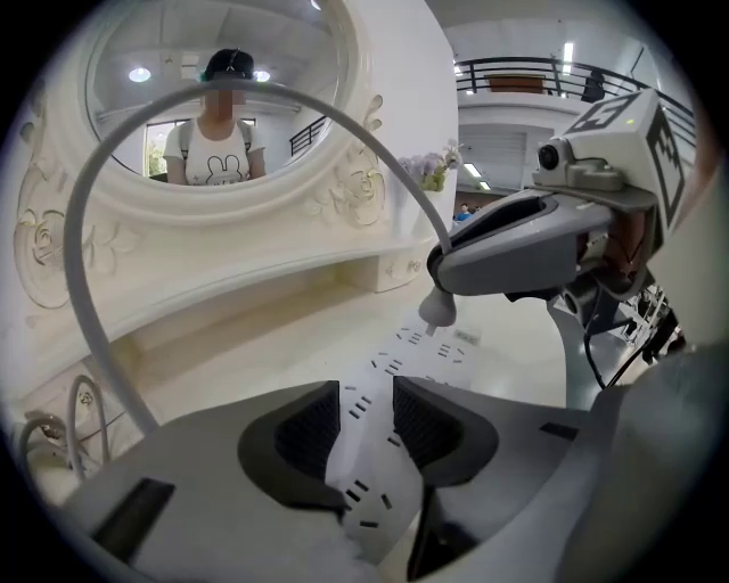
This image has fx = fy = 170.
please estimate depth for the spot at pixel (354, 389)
13.3 cm
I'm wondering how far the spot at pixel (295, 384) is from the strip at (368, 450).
8.6 cm
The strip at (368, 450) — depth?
9.1 cm
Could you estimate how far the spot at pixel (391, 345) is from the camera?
18.9 cm
